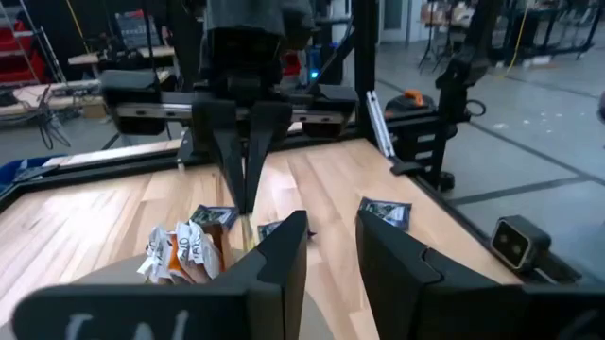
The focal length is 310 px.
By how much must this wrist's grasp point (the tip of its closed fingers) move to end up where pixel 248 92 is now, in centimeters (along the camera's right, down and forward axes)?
(-5.2, -7.9, 11.7)

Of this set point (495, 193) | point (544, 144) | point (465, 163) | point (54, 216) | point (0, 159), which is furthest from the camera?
point (0, 159)

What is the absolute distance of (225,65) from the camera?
226 mm

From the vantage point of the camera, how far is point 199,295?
34 millimetres

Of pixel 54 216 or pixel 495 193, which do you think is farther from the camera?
pixel 495 193

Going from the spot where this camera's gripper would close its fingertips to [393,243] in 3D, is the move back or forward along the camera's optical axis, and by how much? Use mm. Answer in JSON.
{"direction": "back", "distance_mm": 33}

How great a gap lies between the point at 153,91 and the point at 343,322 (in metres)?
0.269

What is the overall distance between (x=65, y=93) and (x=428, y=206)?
2.052 m

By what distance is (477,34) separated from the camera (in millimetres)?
663

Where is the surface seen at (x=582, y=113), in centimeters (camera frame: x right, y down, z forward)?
(279.9, -59.5, 305.3)

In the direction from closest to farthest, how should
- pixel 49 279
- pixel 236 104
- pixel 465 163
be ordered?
pixel 236 104, pixel 49 279, pixel 465 163

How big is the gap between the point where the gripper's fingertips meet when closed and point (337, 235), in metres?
0.322

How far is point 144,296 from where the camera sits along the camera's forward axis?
0.113 ft

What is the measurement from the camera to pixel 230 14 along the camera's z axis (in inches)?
7.50

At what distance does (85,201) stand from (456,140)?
277.9 cm

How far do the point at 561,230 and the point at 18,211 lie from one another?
2159 millimetres

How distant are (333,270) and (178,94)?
25.7 cm

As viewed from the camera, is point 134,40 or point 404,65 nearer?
point 134,40

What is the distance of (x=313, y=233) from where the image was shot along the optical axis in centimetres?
42.3

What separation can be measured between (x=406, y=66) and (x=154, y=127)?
16.417ft

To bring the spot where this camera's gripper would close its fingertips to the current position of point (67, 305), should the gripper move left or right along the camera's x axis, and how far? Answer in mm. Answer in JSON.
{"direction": "left", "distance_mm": 37}

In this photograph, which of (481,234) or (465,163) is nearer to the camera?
(481,234)

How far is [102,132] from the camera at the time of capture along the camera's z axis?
10.655 ft

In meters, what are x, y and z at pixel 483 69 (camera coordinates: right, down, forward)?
(0.413, -0.239, 0.702)

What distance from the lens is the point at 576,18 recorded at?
4622mm

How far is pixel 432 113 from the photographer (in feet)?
2.542

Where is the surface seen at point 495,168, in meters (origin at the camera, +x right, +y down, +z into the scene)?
(1.390, -0.030, 2.214)
